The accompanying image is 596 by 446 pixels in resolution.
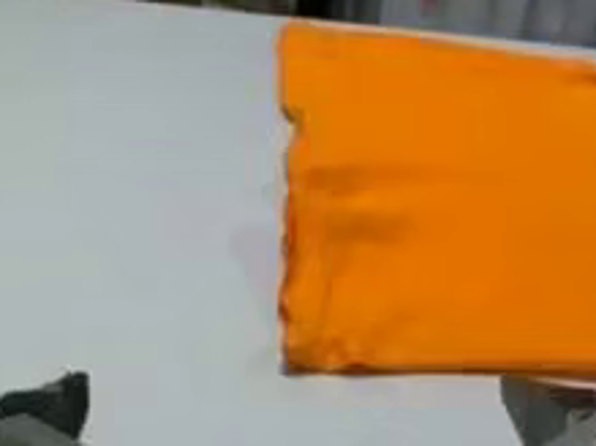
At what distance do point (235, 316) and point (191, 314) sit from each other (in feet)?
0.056

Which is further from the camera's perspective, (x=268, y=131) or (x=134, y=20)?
(x=134, y=20)

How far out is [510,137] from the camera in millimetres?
546

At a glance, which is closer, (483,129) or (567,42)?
(483,129)

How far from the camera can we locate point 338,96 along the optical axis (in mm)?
571

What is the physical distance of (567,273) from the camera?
0.400m

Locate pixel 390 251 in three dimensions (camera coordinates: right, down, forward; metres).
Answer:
(0.041, 0.012, 0.404)

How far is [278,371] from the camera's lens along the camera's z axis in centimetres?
32.3

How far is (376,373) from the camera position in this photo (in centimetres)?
32.9

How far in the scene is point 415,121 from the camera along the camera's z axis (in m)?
0.549

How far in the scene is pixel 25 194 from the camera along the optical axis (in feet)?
1.367

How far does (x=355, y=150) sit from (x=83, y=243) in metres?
0.176

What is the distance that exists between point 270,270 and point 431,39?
405 millimetres

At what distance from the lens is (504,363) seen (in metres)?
0.338

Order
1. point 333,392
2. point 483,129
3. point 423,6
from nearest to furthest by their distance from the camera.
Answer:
point 333,392 < point 483,129 < point 423,6

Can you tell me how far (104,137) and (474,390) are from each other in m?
0.255

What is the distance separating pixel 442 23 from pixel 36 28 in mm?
1300

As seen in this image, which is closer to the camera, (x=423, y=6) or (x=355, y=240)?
(x=355, y=240)

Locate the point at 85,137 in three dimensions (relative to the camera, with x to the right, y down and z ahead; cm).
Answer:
(-11.7, -4.7, 48.2)

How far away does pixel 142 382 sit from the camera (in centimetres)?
30.9

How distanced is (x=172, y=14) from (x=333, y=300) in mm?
419

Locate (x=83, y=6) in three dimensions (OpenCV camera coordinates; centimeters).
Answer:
(-17.3, -17.3, 69.9)

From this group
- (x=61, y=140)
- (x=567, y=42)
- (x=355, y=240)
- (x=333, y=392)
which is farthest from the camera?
(x=567, y=42)
